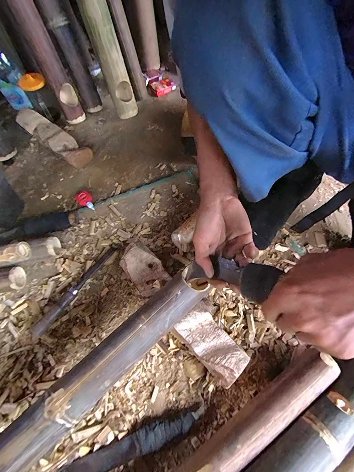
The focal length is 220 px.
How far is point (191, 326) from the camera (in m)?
0.43
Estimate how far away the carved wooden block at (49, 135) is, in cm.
70.9
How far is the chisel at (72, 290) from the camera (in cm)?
49.1
